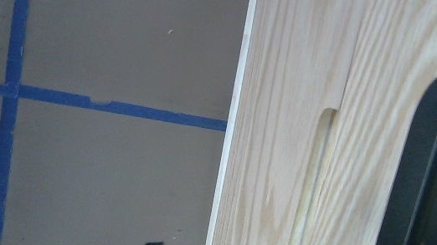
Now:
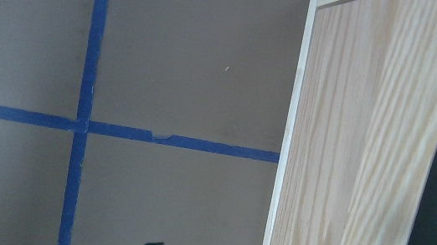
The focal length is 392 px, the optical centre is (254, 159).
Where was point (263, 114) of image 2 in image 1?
[209, 80]
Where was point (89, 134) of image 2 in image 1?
[19, 99]
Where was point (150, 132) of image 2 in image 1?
[88, 98]
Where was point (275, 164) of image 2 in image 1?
[221, 132]
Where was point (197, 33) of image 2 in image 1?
out of view
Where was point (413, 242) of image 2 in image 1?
on the gripper
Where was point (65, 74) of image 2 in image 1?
out of view
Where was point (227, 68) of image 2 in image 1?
[169, 32]
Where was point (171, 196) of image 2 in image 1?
[113, 166]
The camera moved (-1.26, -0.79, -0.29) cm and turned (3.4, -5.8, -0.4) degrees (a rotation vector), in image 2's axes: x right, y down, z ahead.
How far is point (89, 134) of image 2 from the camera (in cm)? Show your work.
Same point in image 1: (19, 99)
Lens distortion: small
With the camera's turn undone = (19, 99) rotated by (-3.4, 5.8, 0.4) degrees = (72, 124)
Parallax in x = 72 − 89 = -17 px
Pixels from centre = 72 − 254 = -182 px
Depth = (focal length × move right − pixels from centre × move ahead) ÷ parallax = (392 × (-1.26) − (-182) × (-0.29)) ÷ (-17) = (-493.92 − 52.78) ÷ (-17) = -546.7 ÷ (-17) = 32.2 cm
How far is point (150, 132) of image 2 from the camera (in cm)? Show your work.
Same point in image 1: (88, 98)
Lens distortion: small
With the camera's turn undone = (88, 98) rotated by (-3.4, 5.8, 0.4) degrees = (134, 122)
Parallax in x = 134 − 150 = -16 px
Pixels from centre = 134 − 254 = -120 px
Depth = (focal length × move right − pixels from centre × move ahead) ÷ parallax = (392 × (-1.26) − (-120) × (-0.29)) ÷ (-16) = (-493.92 − 34.8) ÷ (-16) = -528.72 ÷ (-16) = 33.0 cm
